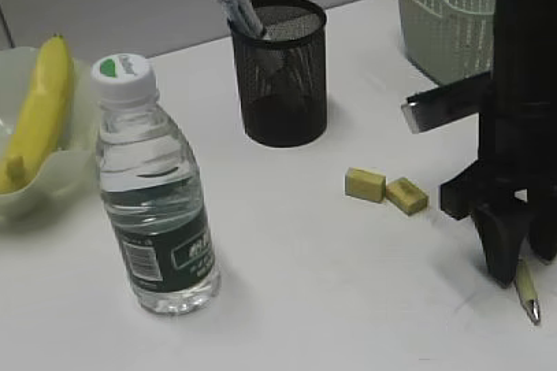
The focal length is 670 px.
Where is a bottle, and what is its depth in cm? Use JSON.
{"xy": [156, 206], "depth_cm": 39.3}
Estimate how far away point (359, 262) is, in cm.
50.0
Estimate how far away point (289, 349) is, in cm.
44.2
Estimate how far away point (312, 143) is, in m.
0.604
